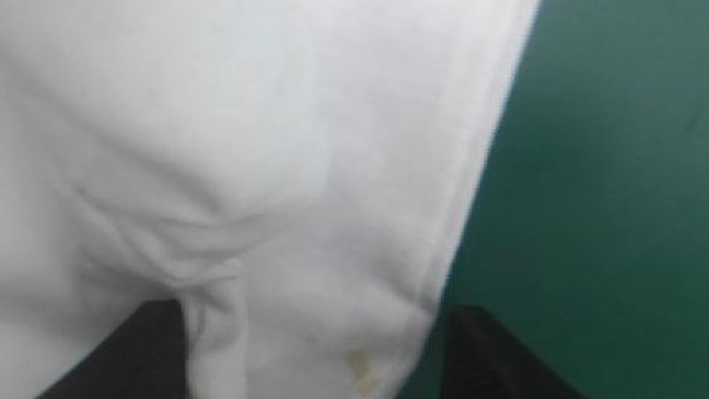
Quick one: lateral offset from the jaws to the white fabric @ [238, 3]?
11 mm to the left
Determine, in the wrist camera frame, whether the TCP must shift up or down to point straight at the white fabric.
up
